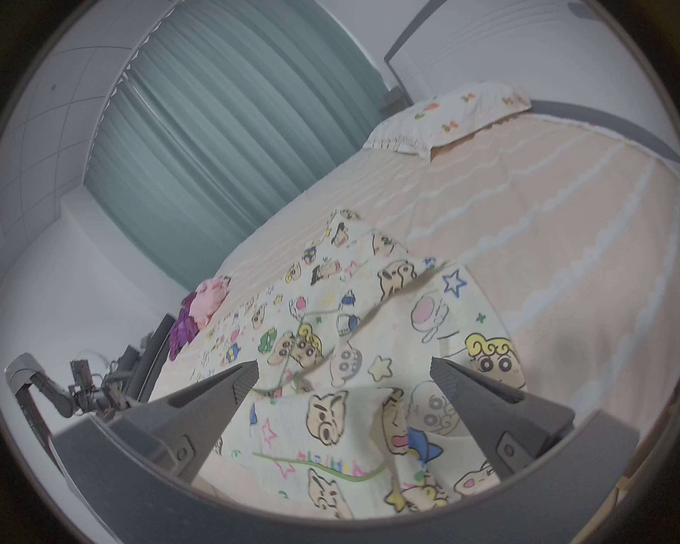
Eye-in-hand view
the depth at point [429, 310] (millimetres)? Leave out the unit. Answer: 152
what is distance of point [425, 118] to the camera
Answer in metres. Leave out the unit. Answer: 0.349
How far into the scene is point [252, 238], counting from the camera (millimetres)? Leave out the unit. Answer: 1188
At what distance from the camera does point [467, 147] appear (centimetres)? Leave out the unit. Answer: 30.2
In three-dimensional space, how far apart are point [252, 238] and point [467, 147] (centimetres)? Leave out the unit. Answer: 125.4
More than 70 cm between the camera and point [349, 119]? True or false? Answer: true
